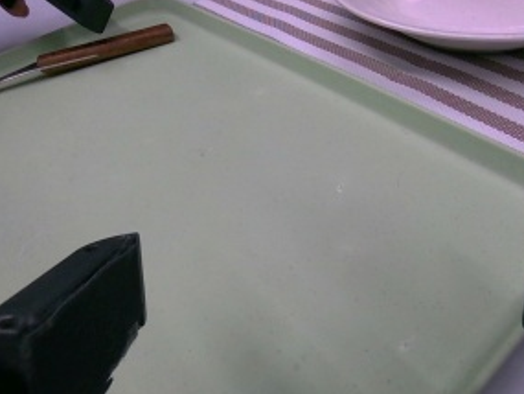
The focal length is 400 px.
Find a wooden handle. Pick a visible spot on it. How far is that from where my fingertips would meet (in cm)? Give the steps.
Where the fingertips would meet: at (325, 240), depth ≈ 11.2 cm
Wooden handle: at (78, 56), depth ≈ 29.3 cm
Ahead = object depth − fingertip depth = 29.3 − 11.2 = 18.1 cm
Right of the fingertips ≈ -16.7 cm
Down from the fingertips ≈ -12.5 cm
Distance = √(ahead² + right² + down²) = √(18.1² + (-16.7)² + (-12.5)²) = 27.6 cm
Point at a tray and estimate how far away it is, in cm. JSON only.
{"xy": [341, 221], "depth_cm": 17.3}
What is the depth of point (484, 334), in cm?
13.4
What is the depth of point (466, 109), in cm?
21.5
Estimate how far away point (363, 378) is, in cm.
13.0
